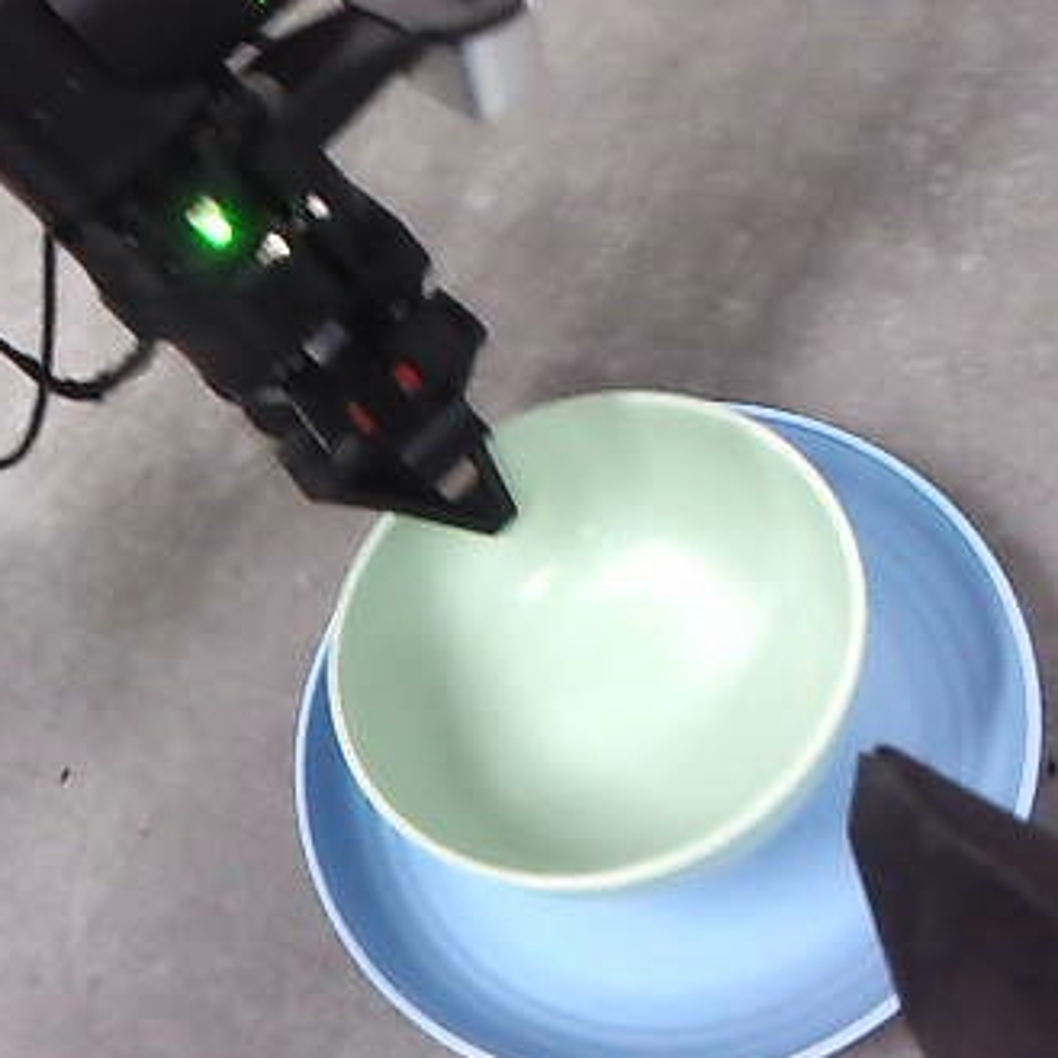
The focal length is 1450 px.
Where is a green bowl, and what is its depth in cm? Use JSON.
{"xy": [590, 696], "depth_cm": 39.5}
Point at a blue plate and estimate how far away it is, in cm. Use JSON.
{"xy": [712, 982], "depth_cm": 36.0}
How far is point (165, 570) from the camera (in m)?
0.519
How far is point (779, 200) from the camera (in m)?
0.497
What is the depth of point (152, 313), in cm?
32.6
